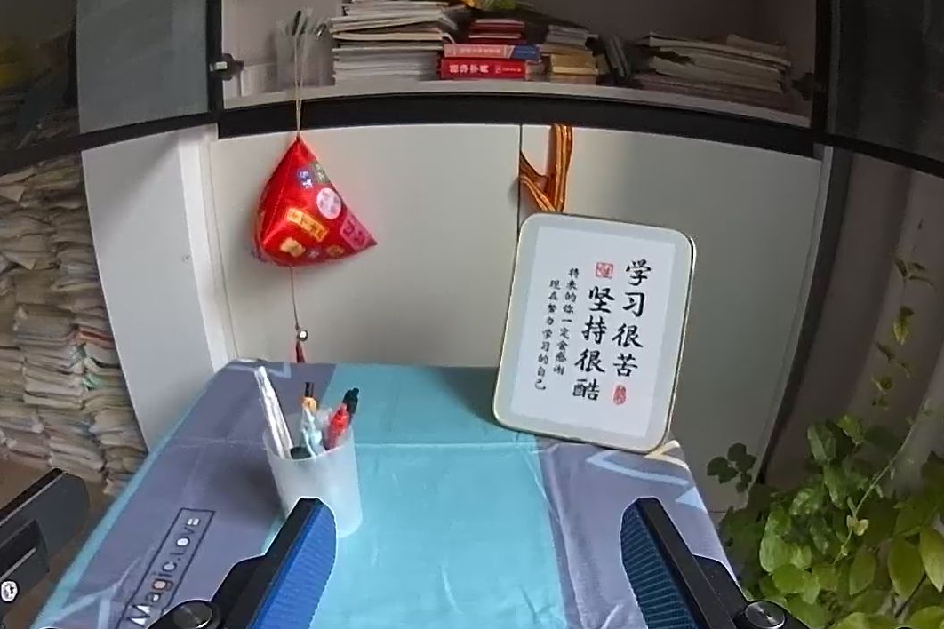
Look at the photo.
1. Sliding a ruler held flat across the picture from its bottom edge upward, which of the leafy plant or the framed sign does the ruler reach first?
the leafy plant
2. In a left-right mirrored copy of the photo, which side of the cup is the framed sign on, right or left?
left
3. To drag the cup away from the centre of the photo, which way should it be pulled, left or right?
left
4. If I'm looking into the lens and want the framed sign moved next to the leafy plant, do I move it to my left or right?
left
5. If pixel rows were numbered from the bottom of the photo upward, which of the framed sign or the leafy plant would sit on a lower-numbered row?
the leafy plant
